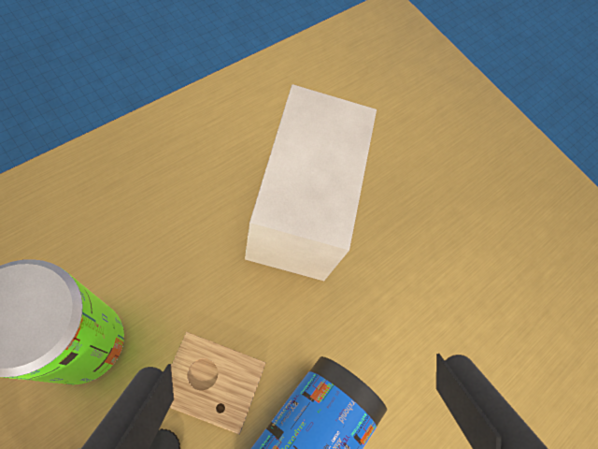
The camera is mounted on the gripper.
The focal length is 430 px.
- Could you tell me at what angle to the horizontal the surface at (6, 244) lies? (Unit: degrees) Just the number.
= 0
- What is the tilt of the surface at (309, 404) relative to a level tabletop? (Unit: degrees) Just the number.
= 40
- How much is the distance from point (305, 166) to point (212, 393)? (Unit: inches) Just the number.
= 7.6
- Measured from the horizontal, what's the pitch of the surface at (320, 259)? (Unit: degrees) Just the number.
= 90
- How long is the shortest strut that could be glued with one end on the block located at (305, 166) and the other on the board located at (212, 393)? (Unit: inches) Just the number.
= 3.2
